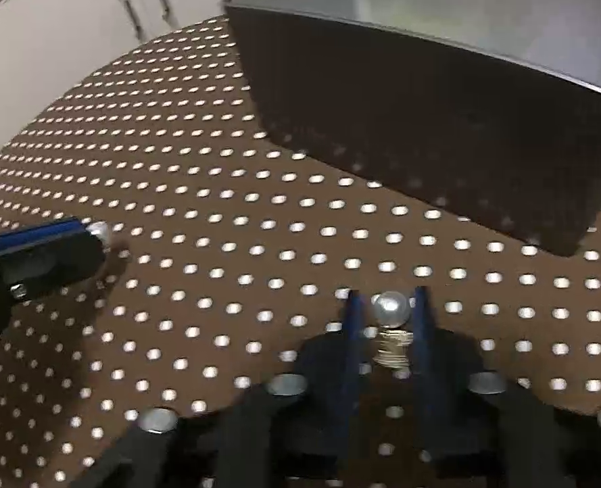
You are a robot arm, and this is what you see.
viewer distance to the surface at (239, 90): 214 mm
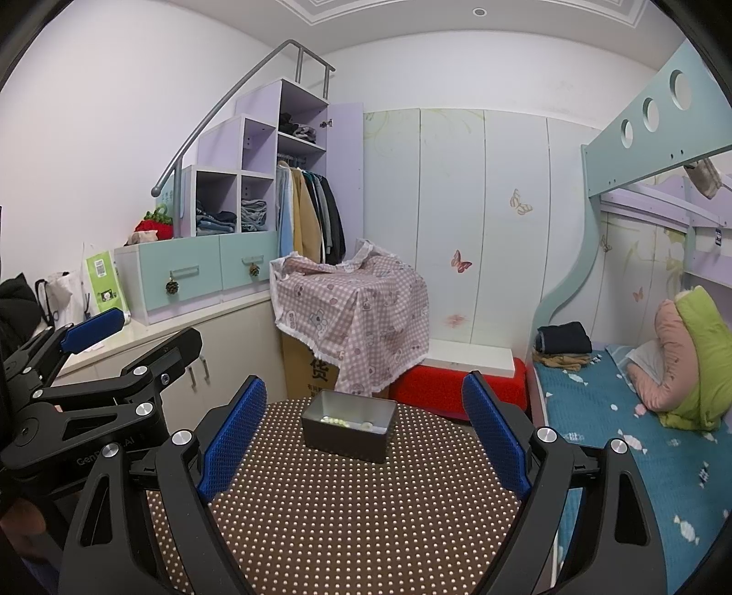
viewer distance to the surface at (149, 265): 789 mm
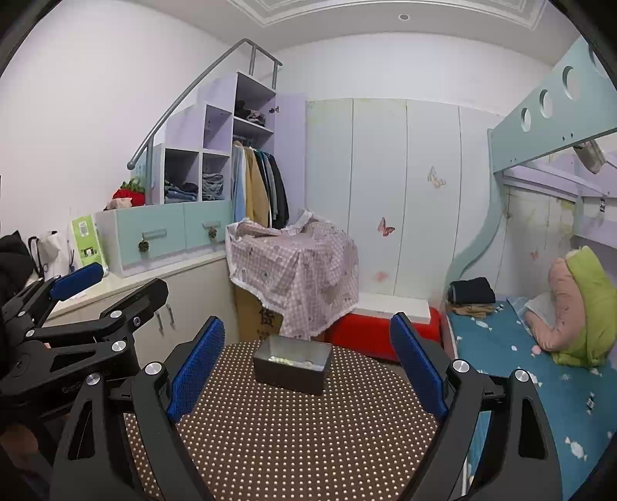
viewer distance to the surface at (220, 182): 1368 mm
